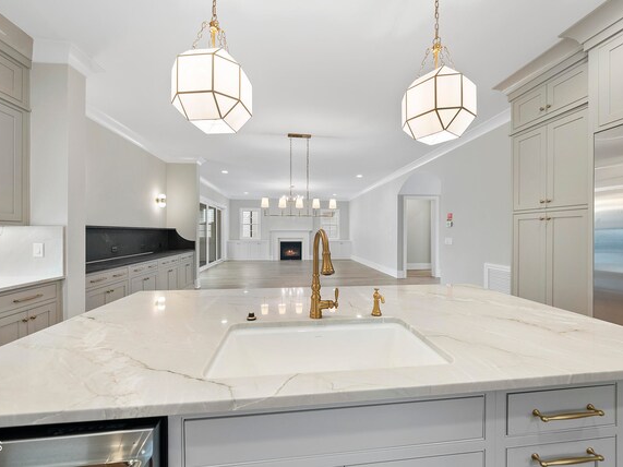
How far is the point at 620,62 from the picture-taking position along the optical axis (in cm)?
190

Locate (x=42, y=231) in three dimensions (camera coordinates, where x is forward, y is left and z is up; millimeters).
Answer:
(2519, 2252, 14)

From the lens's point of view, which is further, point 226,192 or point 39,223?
point 226,192

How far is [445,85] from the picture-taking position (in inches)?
56.2

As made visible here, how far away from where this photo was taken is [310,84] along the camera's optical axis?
120 inches

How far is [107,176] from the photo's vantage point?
417 centimetres

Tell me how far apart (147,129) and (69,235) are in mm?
2472

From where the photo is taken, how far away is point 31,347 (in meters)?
0.95

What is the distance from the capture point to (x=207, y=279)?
7375mm

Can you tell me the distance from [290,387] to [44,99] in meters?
3.26

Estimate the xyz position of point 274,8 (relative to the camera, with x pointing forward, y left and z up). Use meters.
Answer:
(2.03, 0.25, 1.53)

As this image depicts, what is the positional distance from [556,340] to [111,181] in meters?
5.05

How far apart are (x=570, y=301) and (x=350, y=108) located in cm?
292

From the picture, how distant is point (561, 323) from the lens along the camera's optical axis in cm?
119

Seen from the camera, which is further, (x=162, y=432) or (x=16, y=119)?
(x=16, y=119)

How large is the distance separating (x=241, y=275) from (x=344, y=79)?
20.3 ft

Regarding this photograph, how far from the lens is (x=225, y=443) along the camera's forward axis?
2.34 feet

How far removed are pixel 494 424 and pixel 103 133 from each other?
501 cm

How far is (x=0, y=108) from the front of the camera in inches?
91.5

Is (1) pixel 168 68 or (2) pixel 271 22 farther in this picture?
(1) pixel 168 68

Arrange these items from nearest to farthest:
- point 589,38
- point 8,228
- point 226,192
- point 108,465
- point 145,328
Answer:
point 108,465 → point 145,328 → point 589,38 → point 8,228 → point 226,192

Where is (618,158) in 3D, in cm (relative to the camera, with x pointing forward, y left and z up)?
(190, -199, 49)

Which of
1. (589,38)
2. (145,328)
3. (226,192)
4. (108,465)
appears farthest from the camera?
(226,192)
